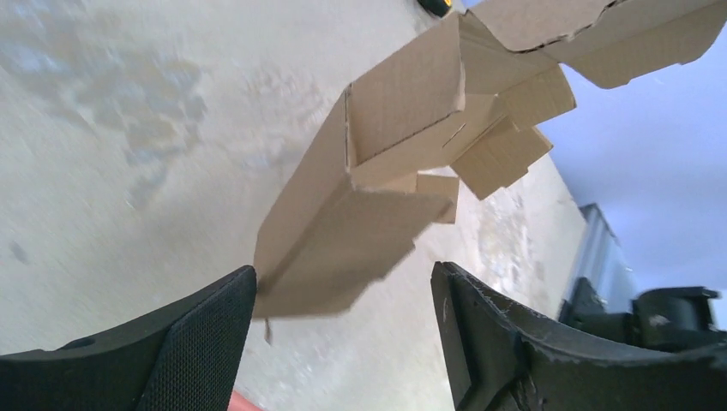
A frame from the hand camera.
I need to know whether the box near 447,106 is less than 0.2 m from the hand's fingertips. (yes/no)
Yes
